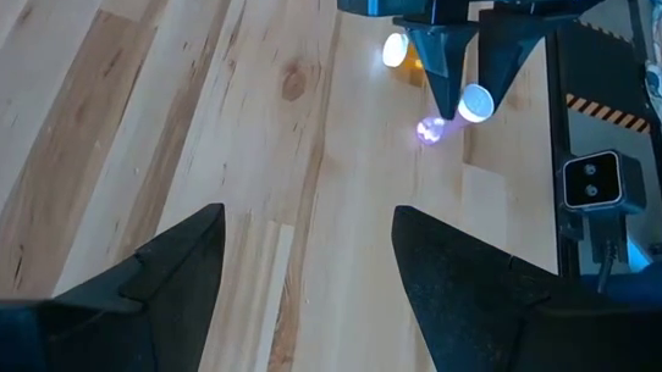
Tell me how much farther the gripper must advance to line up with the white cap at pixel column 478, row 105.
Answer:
172 mm
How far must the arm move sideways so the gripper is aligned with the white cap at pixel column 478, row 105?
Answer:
right by 126 mm
